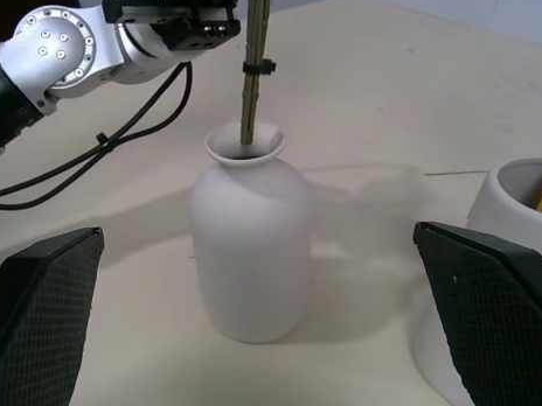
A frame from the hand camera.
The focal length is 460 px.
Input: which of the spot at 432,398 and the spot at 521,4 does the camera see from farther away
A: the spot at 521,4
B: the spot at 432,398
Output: A
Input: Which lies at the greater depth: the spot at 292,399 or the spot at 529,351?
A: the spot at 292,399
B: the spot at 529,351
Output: A
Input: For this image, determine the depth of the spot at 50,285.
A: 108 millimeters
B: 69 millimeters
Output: B
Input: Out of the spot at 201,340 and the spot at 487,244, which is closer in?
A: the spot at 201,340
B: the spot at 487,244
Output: B
